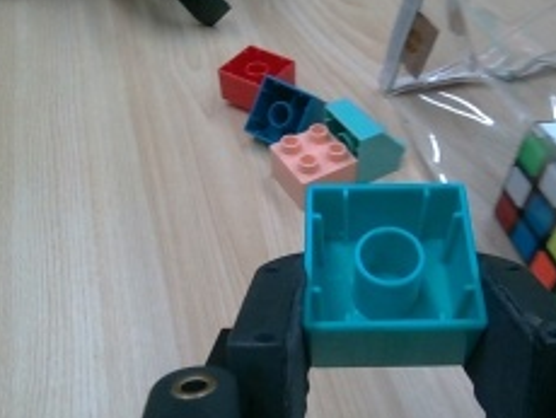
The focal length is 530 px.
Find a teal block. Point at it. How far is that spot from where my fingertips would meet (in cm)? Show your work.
Where the fingertips would meet: at (386, 289), depth: about 11.2 cm
Teal block: at (392, 300), depth: about 9.5 cm
Forward = object depth - fingertip depth = 9.5 - 11.2 = -1.7 cm
Right of the fingertips: about 0.0 cm
Down from the fingertips: about 0.1 cm
Distance = sqrt(forward^2 + right^2 + down^2) = sqrt((-1.7)^2 + 0.0^2 + 0.1^2) = 1.7 cm
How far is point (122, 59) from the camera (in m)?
0.328
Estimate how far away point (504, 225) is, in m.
0.255
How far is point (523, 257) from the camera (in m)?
0.243
